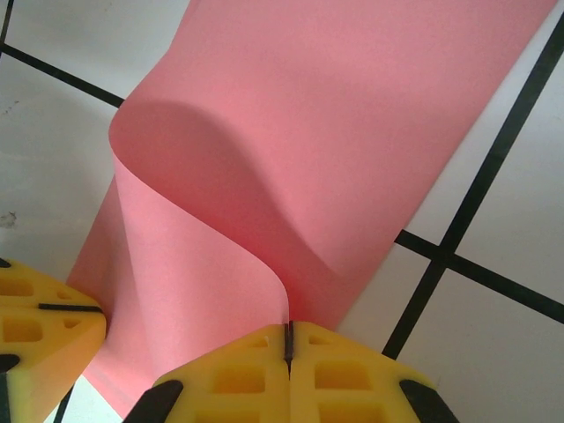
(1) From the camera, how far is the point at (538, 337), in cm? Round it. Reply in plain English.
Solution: Measured from the camera, the point at (538, 337) is 8 cm away.
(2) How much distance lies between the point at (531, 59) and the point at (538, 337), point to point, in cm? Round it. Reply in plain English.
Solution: The actual distance between the point at (531, 59) and the point at (538, 337) is close to 6 cm.
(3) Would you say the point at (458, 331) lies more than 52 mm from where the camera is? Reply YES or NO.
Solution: YES
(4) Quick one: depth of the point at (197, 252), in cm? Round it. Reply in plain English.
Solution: The range from the camera to the point at (197, 252) is 11 cm.
